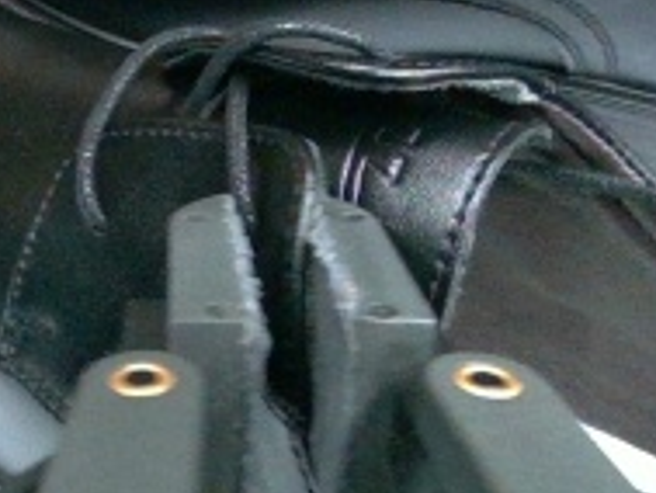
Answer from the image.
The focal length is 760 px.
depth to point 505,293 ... 13 cm
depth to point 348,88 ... 12 cm
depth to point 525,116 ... 12 cm
